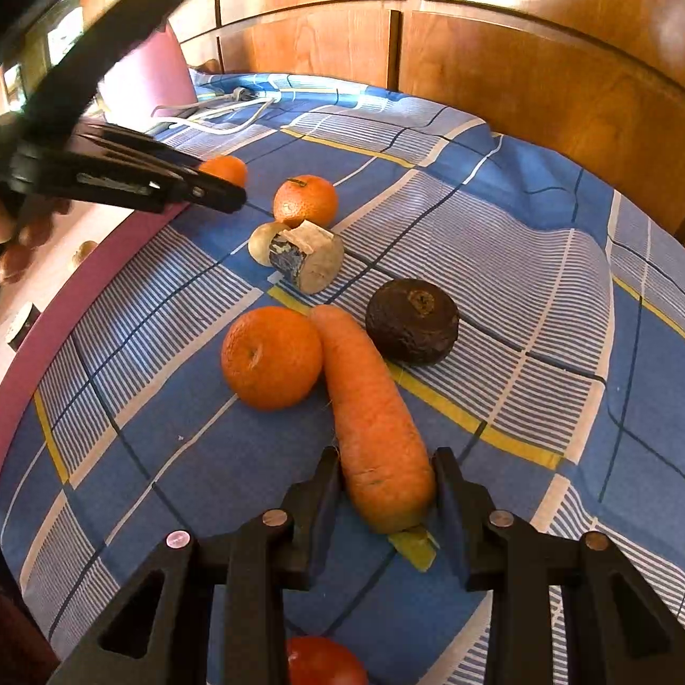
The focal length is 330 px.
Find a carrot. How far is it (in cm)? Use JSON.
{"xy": [389, 476], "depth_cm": 9.9}
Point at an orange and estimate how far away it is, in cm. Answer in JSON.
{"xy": [271, 359], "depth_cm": 11.0}
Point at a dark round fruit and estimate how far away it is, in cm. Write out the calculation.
Location: (410, 318)
Edges: (365, 321), (458, 321)
Size in pixels = 458 - 365 = 93 px
Actual size ≈ 4.0 cm
Depth = focal length · actual size / size in pixels = 330 · 4.0 / 93 = 14.2 cm
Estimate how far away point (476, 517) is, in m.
0.079
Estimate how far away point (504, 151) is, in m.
0.237
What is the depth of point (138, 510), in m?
0.101
